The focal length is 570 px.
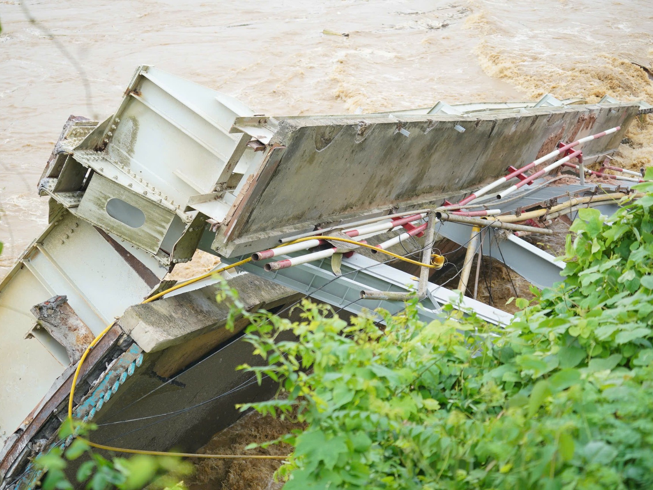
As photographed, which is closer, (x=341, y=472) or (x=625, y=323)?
(x=341, y=472)

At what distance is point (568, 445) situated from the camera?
5.65ft

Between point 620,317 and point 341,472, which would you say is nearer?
point 341,472

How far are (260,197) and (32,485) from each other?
3.03 m

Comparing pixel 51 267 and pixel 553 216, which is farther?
pixel 553 216

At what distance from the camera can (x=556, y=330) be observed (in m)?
2.68

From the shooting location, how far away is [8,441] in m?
4.91

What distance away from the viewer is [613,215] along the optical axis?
12.0 feet

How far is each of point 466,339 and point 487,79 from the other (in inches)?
733

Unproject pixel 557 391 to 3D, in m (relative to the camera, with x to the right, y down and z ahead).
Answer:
(0.91, 0.58, 2.27)

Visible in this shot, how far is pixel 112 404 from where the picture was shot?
16.5 feet

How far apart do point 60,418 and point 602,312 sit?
425cm

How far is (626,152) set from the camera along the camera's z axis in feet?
42.8

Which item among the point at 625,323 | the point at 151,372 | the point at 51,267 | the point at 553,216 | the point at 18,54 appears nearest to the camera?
the point at 625,323

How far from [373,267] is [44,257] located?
3622mm

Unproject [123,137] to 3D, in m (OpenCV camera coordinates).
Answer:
(-2.06, -1.09, 5.73)

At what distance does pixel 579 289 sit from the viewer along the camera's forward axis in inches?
134

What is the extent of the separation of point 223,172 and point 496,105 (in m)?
7.60

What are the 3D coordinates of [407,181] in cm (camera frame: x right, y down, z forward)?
(94, -74, 664)

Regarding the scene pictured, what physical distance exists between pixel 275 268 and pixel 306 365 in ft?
7.54

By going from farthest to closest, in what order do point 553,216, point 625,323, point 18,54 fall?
point 18,54 > point 553,216 > point 625,323

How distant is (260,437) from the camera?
735 centimetres

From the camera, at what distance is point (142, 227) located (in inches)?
212
